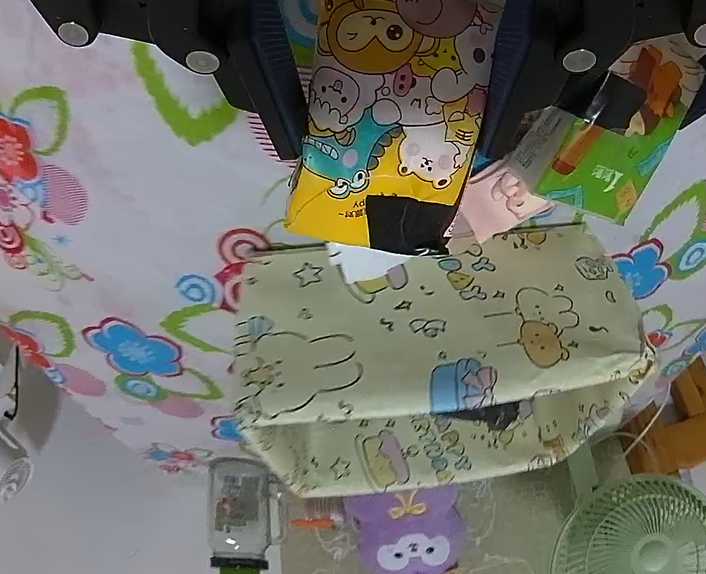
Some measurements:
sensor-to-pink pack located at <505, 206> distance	20.2 cm
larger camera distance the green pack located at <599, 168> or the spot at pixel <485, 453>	the spot at pixel <485, 453>
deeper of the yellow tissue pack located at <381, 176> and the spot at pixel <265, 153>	the spot at pixel <265, 153>
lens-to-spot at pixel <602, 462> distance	60.6 cm
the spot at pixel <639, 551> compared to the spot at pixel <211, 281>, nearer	the spot at pixel <211, 281>
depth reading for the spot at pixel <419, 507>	48.4 cm
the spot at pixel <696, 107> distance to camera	12.0 cm
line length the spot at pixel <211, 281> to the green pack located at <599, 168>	21.0 cm
